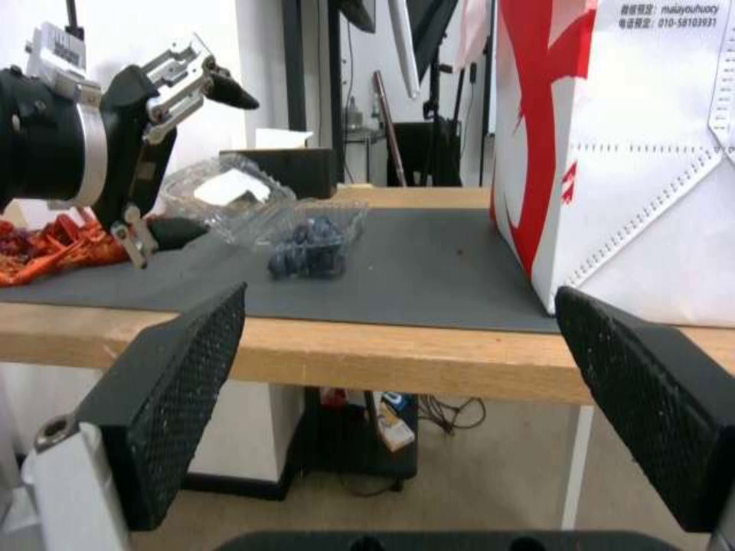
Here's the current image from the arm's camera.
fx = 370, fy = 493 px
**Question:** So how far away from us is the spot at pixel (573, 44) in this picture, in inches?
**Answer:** 9.7 inches.

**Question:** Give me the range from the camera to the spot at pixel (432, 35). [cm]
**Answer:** 131.5 centimeters.

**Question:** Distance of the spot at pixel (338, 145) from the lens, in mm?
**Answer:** 1544 millimeters.

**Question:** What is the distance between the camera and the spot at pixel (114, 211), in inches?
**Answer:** 11.6 inches.

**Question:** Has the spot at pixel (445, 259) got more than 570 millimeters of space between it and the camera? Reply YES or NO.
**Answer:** NO.

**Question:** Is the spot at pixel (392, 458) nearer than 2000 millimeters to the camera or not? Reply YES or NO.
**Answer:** YES.

